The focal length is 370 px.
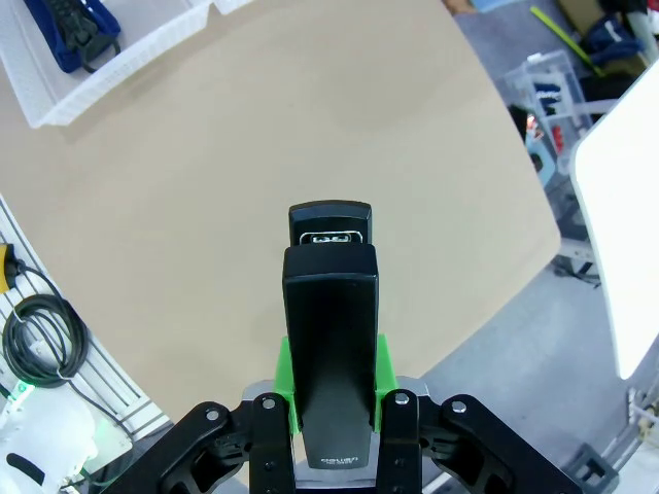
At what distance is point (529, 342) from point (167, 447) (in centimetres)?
201.5

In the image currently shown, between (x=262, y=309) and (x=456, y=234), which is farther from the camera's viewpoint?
(x=456, y=234)

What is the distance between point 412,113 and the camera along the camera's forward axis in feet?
1.369

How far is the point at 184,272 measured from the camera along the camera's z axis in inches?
15.19

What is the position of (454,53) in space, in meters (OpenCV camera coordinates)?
(0.161, -0.260, 0.416)

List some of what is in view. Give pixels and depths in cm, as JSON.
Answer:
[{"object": "black stapler", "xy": [330, 339], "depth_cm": 10.5}]

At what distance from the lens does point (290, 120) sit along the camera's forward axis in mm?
386

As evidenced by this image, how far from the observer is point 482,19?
139.2cm

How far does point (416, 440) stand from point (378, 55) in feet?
1.378

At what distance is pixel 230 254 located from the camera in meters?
0.395

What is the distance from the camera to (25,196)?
1.058 ft

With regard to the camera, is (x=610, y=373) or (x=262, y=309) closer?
(x=262, y=309)

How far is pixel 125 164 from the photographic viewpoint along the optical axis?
1.150ft

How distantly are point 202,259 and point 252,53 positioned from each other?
234mm

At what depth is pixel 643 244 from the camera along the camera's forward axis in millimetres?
593

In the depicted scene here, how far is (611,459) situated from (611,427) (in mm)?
556

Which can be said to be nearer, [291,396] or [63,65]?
[291,396]

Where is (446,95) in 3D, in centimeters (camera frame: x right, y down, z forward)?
(14.5, -19.8, 42.3)
